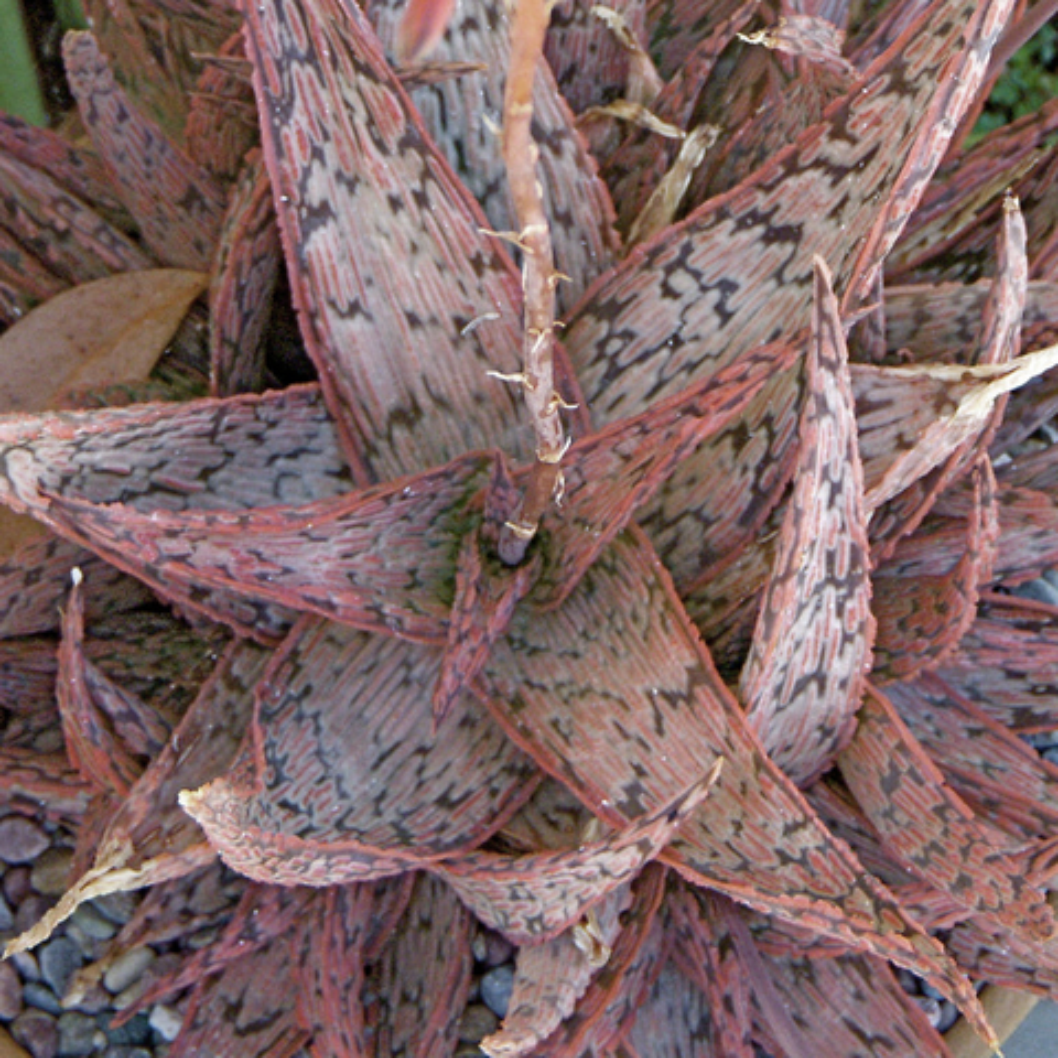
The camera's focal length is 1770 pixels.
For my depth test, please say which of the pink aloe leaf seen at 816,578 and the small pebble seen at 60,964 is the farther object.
The small pebble.
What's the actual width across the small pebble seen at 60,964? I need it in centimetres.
Around 0.9 centimetres.
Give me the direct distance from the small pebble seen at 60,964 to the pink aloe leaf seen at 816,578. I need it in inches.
Around 7.0 inches.
